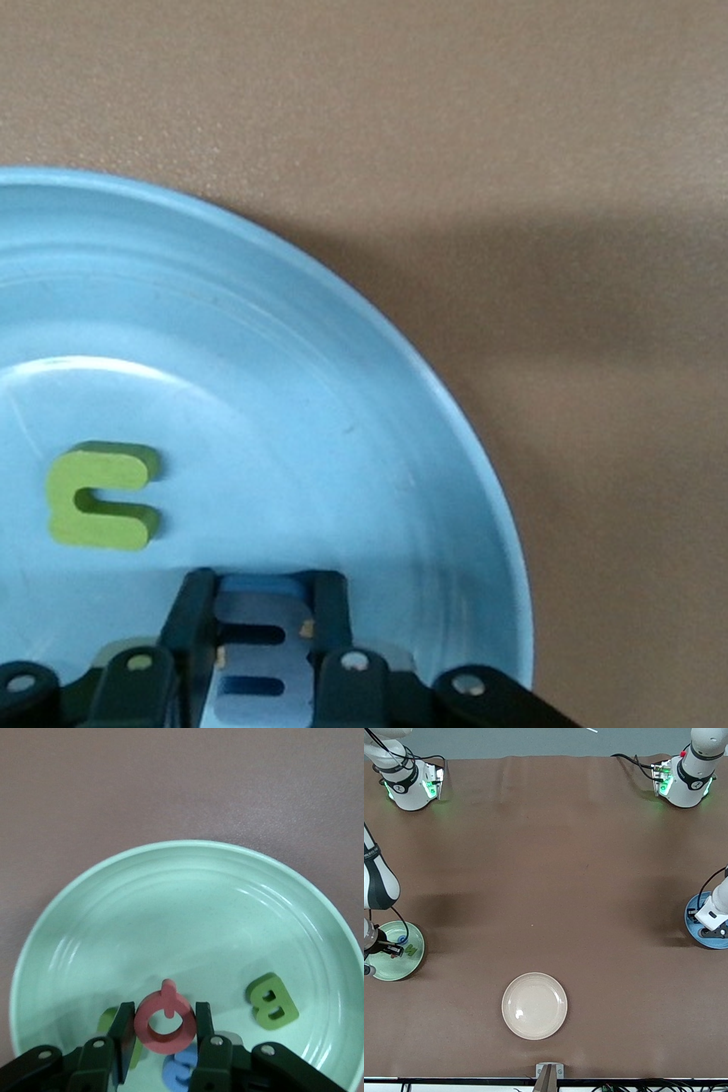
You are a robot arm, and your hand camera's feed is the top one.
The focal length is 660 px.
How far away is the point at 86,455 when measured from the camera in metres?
0.14

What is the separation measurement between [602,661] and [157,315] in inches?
5.26

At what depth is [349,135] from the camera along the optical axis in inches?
5.62

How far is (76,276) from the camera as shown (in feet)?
0.46

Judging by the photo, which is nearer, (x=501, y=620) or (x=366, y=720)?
(x=366, y=720)

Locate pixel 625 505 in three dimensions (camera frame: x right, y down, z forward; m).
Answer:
(0.060, 0.032, 0.156)

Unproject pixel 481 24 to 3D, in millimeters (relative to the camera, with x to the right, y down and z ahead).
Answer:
(24, -69, 139)

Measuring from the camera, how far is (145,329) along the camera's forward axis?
14.4 cm

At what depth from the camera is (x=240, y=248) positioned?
4.87 inches

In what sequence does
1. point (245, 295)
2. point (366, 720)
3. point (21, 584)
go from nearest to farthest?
point (366, 720), point (245, 295), point (21, 584)

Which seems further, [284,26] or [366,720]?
[284,26]

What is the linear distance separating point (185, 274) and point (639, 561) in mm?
122

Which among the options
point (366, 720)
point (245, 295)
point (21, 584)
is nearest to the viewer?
point (366, 720)

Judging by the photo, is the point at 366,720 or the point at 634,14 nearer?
the point at 366,720

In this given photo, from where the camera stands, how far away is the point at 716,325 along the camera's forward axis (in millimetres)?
149

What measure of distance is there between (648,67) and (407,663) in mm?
137

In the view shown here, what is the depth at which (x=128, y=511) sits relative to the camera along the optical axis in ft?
0.48

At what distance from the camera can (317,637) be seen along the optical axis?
0.423 feet

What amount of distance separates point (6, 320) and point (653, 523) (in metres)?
0.15

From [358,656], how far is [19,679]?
58mm

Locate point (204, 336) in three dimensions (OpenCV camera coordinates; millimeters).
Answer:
(-35, -6, 144)

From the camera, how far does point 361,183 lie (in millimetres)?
144

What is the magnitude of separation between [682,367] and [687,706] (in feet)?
0.28
